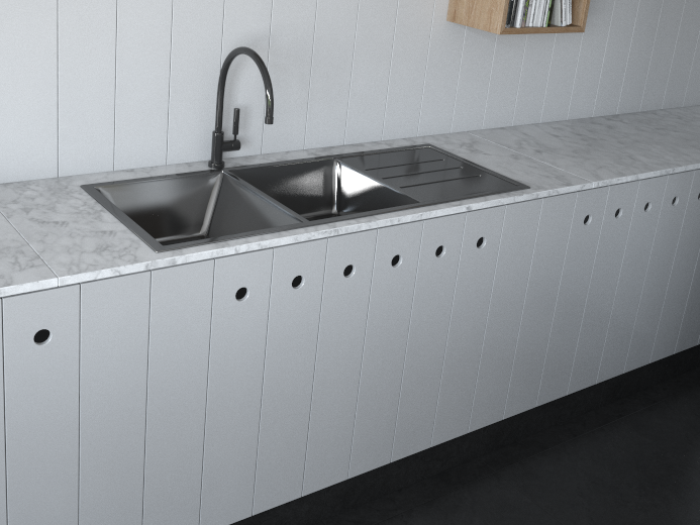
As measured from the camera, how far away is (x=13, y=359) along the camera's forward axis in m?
1.78

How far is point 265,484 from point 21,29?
128cm

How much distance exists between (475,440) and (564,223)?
73 centimetres

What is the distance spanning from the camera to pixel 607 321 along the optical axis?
3048mm

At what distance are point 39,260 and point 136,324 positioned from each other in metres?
0.24

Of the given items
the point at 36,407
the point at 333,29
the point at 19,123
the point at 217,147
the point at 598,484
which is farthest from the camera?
the point at 598,484

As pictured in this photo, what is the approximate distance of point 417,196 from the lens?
7.96 ft

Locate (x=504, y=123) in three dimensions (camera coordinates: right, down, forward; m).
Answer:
(0.56, -0.50, 3.22)

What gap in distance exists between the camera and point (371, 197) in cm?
255

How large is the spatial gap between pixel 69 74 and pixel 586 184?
1518 mm

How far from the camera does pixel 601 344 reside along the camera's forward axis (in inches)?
121

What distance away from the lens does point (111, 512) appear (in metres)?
2.08

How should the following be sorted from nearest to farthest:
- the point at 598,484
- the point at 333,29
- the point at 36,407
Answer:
1. the point at 36,407
2. the point at 333,29
3. the point at 598,484

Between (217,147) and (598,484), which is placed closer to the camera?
(217,147)

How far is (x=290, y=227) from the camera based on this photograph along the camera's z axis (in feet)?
6.94

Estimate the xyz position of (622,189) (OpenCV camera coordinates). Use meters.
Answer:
(0.86, -0.23, 2.81)

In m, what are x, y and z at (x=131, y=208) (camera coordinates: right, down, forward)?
(-0.56, -0.14, 2.30)

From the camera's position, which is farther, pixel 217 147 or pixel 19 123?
pixel 217 147

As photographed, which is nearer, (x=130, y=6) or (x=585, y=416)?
(x=130, y=6)

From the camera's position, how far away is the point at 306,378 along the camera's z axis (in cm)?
229

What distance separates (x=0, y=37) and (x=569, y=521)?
6.65 feet

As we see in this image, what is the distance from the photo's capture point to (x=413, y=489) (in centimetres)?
272

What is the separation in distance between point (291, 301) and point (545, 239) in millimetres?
902
